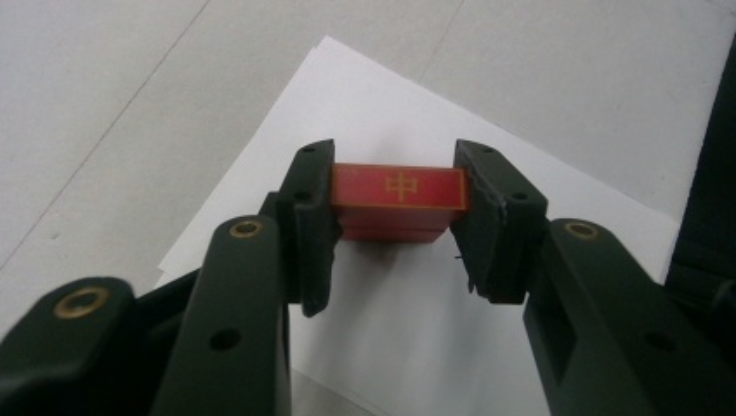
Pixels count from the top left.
<question>depth of the spot at 452,51
Answer in inches. Digits only.</question>
<answer>5.9</answer>
<question>which is nearer, the spot at 146,338 or the spot at 23,198</question>
<answer>spot at 146,338</answer>
<question>Which of the spot at 245,276 and the spot at 353,28 is at the front, depth-wise?</question>
<answer>spot at 245,276</answer>
<question>Say the depth of the spot at 91,170. Answer in inches. Digits only.</question>
<answer>5.2</answer>
